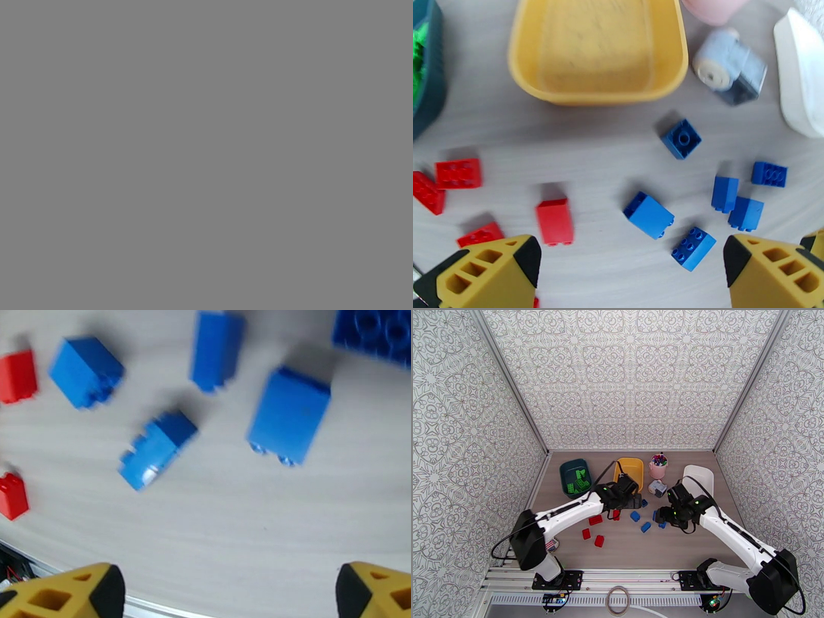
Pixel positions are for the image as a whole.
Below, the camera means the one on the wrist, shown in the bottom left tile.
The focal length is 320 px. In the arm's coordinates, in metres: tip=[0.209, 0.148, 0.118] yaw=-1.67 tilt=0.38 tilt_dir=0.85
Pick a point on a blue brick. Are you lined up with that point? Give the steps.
Blue brick: pixel (289, 415)
Spot straight below the gripper: (294, 462)
Error right in the picture ~ 0.000 m
Error up in the picture ~ 0.036 m
Picture right, in the arm's axes = (cos(yaw), sin(yaw)) = (cos(-1.67), sin(-1.67)) = (-0.099, -0.995)
Picture up, in the arm's axes = (-sin(yaw), cos(yaw)) = (0.995, -0.099)
Move = error right * picture right + error up * picture up = 0.000 * (-0.099, -0.995) + 0.036 * (0.995, -0.099) = (0.036, -0.004) m
Target = tip + move = (0.209, 0.148) + (0.036, -0.004) = (0.245, 0.144) m
Length of the move = sqrt(0.036**2 + (-0.004)**2) = 0.036 m
Lined up (within 0.02 m)? 0.036 >= 0.02, so no
